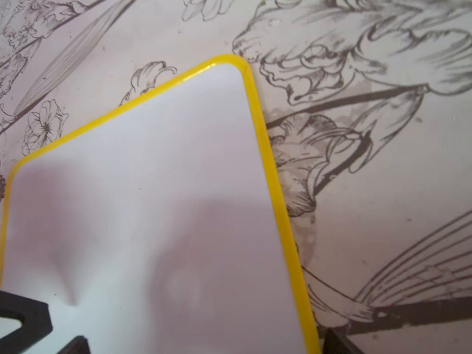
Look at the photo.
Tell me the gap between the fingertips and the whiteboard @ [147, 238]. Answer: Straight-line range from the fingertips to the whiteboard @ [147, 238]: 69 mm.
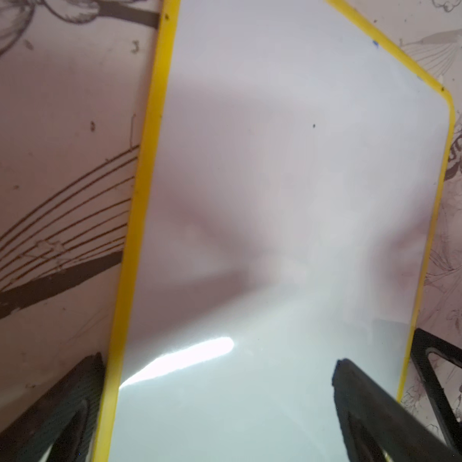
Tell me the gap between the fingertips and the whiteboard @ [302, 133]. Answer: Straight-line range from the fingertips to the whiteboard @ [302, 133]: 104 mm.
